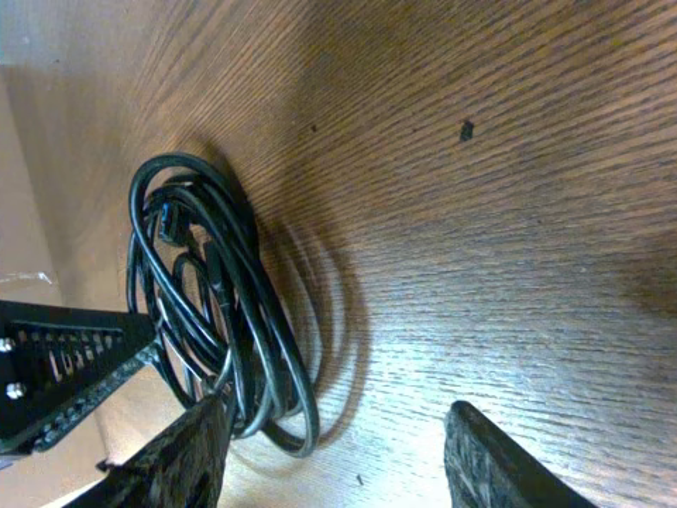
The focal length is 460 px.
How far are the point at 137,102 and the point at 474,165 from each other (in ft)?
0.871

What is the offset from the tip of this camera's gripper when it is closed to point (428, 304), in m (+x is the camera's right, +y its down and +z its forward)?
(0.027, -0.019, 0.044)

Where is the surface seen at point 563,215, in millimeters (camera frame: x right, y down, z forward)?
(50, -9, 102)

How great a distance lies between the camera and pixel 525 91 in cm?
10.2

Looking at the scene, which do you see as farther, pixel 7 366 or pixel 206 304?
pixel 206 304

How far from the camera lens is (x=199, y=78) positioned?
8.92 inches

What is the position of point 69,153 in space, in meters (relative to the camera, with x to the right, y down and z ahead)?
(-0.308, -0.116, 0.520)

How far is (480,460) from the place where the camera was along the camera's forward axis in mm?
73

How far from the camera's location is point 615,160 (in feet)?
0.298

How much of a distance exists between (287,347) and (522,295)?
10.0 centimetres

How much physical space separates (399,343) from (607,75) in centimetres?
9.6

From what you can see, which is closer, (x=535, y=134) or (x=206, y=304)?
(x=535, y=134)

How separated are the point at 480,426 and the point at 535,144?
0.063 metres

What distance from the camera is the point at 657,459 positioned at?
3.82 inches

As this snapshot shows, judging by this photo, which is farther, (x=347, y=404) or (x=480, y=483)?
(x=347, y=404)

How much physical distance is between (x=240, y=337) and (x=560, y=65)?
154 mm

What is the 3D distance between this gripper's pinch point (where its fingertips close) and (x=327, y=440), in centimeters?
11.9

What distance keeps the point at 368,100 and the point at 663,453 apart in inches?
4.56

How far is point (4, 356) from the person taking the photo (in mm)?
196

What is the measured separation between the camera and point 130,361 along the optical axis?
0.229 metres

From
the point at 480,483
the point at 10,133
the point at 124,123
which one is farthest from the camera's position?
the point at 10,133

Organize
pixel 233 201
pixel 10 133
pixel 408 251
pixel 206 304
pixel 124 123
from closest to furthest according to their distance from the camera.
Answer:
pixel 408 251, pixel 233 201, pixel 206 304, pixel 124 123, pixel 10 133

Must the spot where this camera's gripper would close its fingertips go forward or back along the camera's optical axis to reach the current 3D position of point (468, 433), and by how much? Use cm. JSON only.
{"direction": "back", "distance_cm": 1.7}

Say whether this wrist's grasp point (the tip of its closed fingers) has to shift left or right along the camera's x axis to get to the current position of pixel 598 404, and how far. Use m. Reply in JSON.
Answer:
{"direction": "right", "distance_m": 0.060}

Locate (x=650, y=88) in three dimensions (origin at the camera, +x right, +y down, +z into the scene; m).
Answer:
(0.058, -0.031, 0.084)

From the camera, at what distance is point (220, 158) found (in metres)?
0.227

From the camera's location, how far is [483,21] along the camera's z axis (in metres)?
0.106
